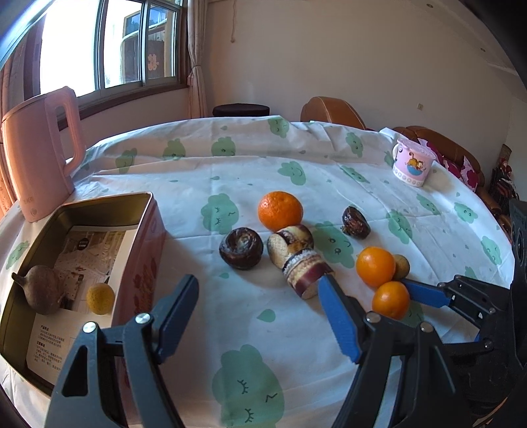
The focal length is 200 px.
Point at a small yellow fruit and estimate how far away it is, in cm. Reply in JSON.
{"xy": [99, 296], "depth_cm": 11.4}
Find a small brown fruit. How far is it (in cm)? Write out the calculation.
Location: (242, 247)
Edge pixels: (227, 263), (257, 233)
Apparent span = sqrt((257 - 227)^2 + (263 - 233)^2) = 42 px
Actual span ≈ 3.6 cm
Depth = focal length * actual span / apparent span = 200 * 3.6 / 42 = 17.1 cm
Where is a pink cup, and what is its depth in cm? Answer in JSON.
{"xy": [412, 158], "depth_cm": 31.3}
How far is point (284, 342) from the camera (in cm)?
12.4
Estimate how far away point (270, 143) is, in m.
0.356
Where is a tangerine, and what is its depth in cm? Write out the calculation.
Location: (280, 210)
Edge pixels: (258, 216), (300, 203)
Apparent span = sqrt((300 - 258)^2 + (216 - 203)^2) = 44 px
Actual span ≈ 4.4 cm
Depth = focal length * actual span / apparent span = 200 * 4.4 / 44 = 20.0 cm
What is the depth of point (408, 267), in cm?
15.4
